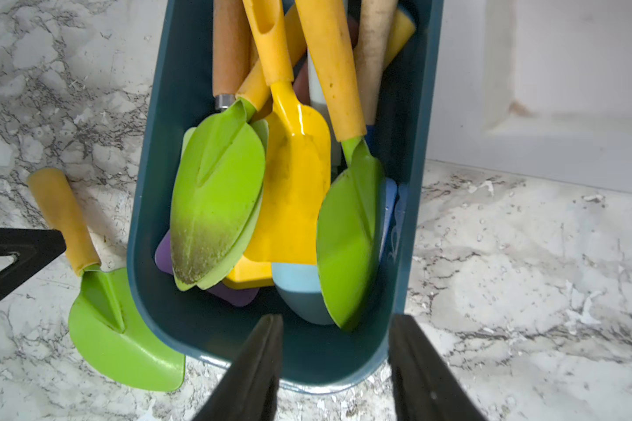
Input: Is the yellow handle at column 55, row 200 on the left or right of the gripper as seen in the photo?
Output: left
Input: What planar move lines the claw up with the shovel at column 113, row 339, no forward motion?
Output: left by 16.0 cm; down by 11.7 cm
Input: Along the direction of approach, how far does the shovel at column 113, row 339 lie ahead of the tips?
Output: 8.0 cm
Input: How far ahead of your fingertips is the yellow handle at column 55, row 200, counting only the way the gripper faces?
Output: 14.7 cm
